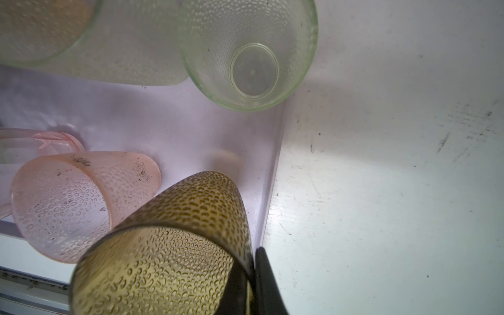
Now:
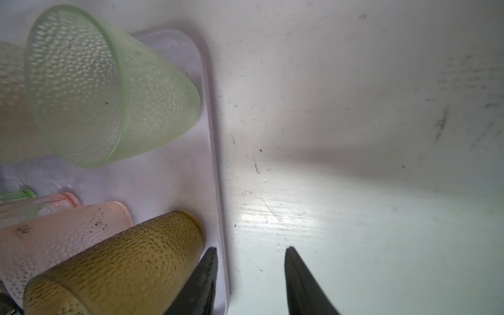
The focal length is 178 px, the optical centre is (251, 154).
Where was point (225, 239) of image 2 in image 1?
[265, 205]
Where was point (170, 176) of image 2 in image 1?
[224, 139]
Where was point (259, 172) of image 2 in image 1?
[313, 151]
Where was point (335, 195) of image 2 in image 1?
[366, 179]
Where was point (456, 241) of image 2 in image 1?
[430, 219]
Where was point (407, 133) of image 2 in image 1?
[422, 144]
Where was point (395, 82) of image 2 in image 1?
[426, 108]
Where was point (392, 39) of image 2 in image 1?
[432, 78]
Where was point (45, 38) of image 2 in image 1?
out of view
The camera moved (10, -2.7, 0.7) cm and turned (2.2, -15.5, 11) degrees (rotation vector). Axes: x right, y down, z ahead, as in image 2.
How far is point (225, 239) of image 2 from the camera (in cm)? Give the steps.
In image 1: (265, 205)
Lens distortion: small, but non-square pixels can throw off triangulation
Estimated depth ≈ 17.3 cm
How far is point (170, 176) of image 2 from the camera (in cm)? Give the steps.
In image 1: (224, 139)
Lens distortion: small
Corrected for the turn = (224, 139) rotated by (-2.2, 15.5, -11) degrees = (270, 147)
Disparity in x = 270 - 170 = 100 px
Pixels from centre = 270 - 251 = 19 px
Depth = (focal length · move right - pixels from centre · move ahead) / disparity = (178 · 10 - 19 · 0.7) / 100 = (1780 - 13.3) / 100 = 1766.7 / 100 = 17.7 cm
